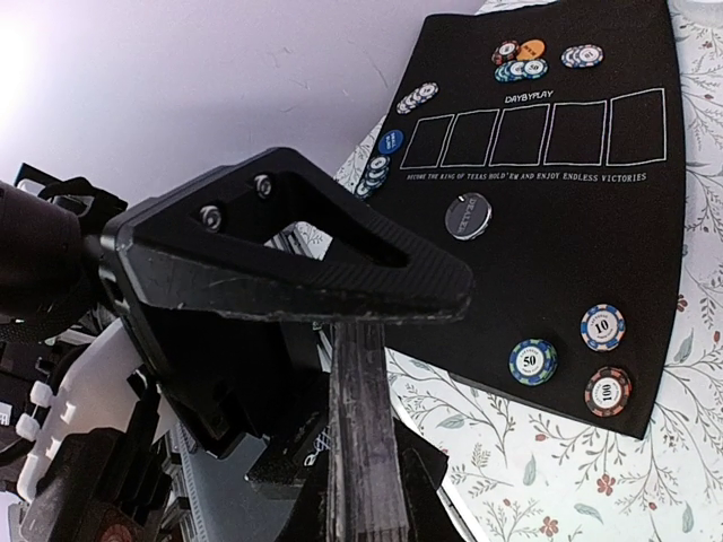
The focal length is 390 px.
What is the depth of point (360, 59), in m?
0.64
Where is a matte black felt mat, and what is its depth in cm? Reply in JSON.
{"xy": [588, 226], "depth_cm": 34.2}
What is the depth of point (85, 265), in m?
0.14
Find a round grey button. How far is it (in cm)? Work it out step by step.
Location: (469, 216)
Edges: (450, 234), (486, 198)
Apparent size = sqrt((486 - 450)^2 + (234 - 198)^2) = 51 px
Physical size: about 6.2 cm
Depth = focal length * physical size / apparent size = 390 * 6.2 / 51 = 47.4 cm
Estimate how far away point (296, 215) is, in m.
0.12
